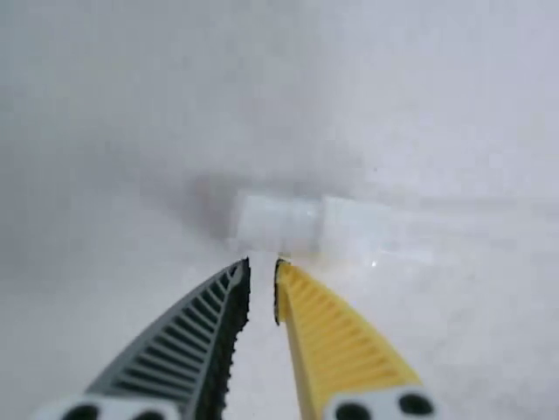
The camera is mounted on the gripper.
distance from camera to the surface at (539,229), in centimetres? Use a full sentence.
Measured from the camera, the surface at (539,229) is 16.8 centimetres away.
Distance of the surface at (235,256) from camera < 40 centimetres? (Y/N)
Y.
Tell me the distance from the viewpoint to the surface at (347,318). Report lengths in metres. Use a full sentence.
From where the picture was taken, the surface at (347,318) is about 0.113 metres away.
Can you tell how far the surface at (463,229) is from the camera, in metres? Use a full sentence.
From the viewpoint of this photo, the surface at (463,229) is 0.168 metres away.
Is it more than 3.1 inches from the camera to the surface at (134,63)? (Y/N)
Y.
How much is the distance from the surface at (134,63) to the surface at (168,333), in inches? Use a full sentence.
Taking depth into account, the surface at (134,63) and the surface at (168,333) are 3.9 inches apart.
